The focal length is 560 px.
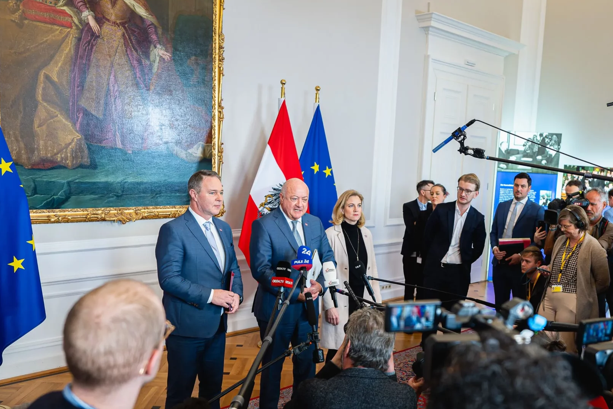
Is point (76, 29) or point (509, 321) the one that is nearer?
point (509, 321)

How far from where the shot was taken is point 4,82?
12.7 feet

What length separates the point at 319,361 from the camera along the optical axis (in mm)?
3021

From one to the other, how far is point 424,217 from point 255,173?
1768 millimetres

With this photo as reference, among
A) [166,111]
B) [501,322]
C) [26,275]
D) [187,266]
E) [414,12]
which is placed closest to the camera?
[501,322]

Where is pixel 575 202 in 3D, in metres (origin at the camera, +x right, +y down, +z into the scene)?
(2.45, -0.03, 4.89)

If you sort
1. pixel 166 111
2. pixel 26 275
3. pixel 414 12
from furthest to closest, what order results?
pixel 414 12
pixel 166 111
pixel 26 275

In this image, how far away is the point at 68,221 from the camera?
13.8 ft

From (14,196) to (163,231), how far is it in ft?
3.77

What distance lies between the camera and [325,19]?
565 centimetres

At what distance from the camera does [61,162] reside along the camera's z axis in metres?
4.14

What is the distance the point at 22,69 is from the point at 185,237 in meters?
1.86

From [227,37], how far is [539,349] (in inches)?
180

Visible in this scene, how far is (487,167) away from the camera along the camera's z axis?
309 inches

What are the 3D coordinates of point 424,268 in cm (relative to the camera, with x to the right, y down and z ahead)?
(106, 57, 489)

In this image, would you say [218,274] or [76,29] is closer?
[218,274]

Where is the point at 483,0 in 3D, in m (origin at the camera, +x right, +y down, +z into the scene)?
(2.39, -2.72, 7.50)

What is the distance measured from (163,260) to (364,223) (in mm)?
1836

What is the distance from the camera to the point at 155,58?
4.55m

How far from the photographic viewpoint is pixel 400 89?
6511 millimetres

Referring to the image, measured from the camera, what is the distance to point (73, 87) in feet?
13.6

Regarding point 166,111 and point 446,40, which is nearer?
point 166,111

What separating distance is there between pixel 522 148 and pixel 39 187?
6.45 meters
